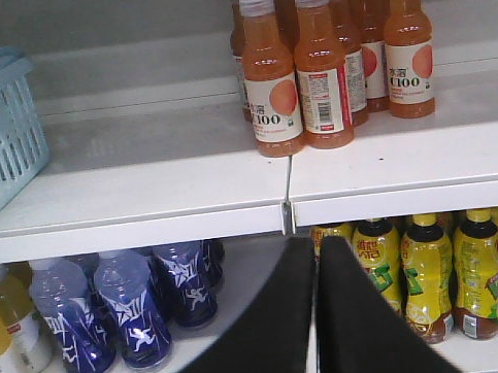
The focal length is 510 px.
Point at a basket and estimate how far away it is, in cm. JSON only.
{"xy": [19, 151], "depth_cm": 65.8}
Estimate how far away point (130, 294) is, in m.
0.699
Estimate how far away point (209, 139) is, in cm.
73.8
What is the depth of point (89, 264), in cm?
72.4
